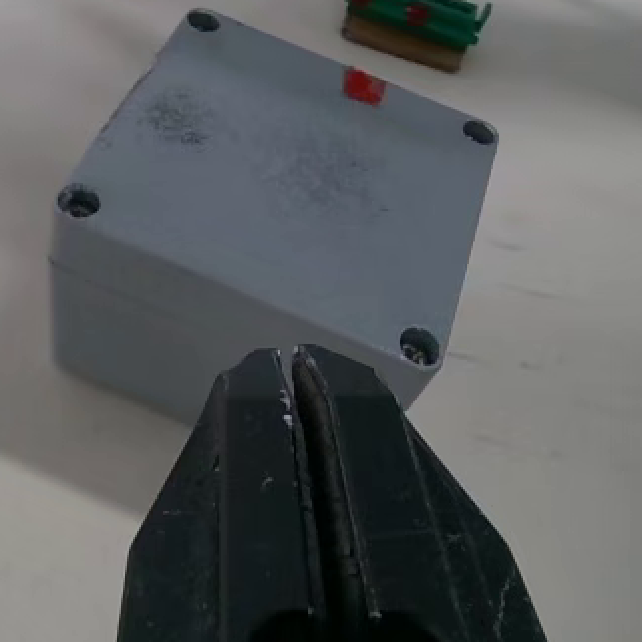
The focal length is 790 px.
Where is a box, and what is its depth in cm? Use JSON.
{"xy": [173, 342], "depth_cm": 14.9}
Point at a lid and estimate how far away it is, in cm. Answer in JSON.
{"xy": [285, 177], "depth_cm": 14.7}
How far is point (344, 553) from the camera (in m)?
0.062
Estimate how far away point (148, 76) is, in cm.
15.6
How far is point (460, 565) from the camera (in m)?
0.061
